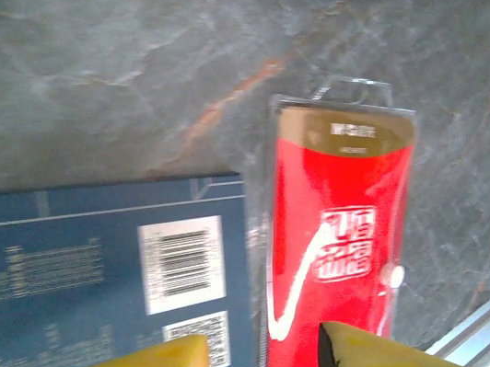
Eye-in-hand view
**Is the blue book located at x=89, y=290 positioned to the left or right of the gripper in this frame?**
Left for the blue book located at x=89, y=290.

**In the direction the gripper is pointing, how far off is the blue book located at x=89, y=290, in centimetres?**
Looks like 2.6 cm.

